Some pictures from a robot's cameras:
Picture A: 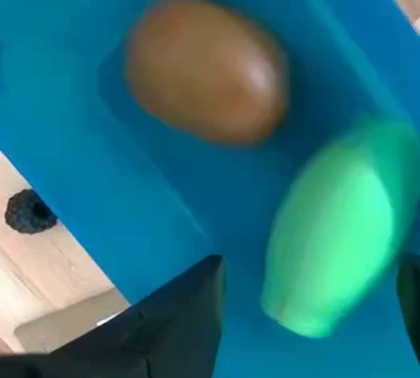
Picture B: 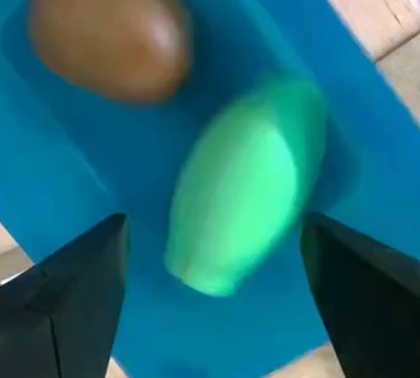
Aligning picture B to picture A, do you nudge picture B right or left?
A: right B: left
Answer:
A
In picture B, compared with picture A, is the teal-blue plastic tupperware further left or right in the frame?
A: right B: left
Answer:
B
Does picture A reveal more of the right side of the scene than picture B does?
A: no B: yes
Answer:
A
